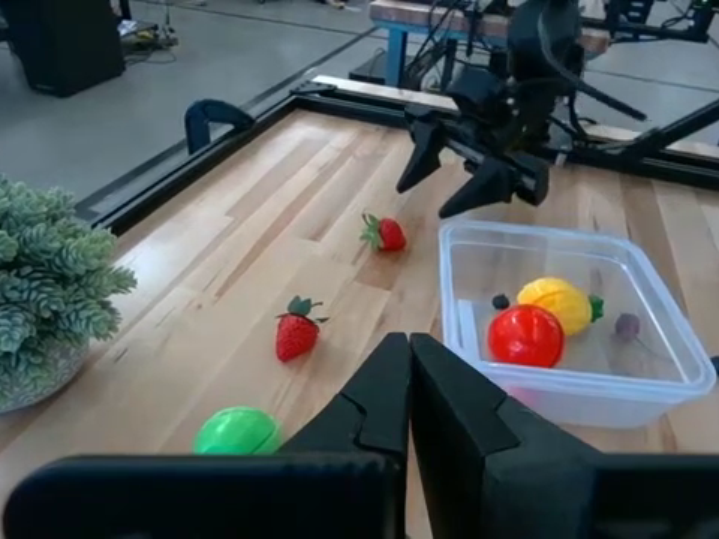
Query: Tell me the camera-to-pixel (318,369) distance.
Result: 1.2 feet
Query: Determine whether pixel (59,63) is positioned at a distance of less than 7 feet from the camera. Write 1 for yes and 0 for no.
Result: 0
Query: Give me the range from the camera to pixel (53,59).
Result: 9.9 feet
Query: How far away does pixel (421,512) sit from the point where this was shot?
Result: 0.9 feet
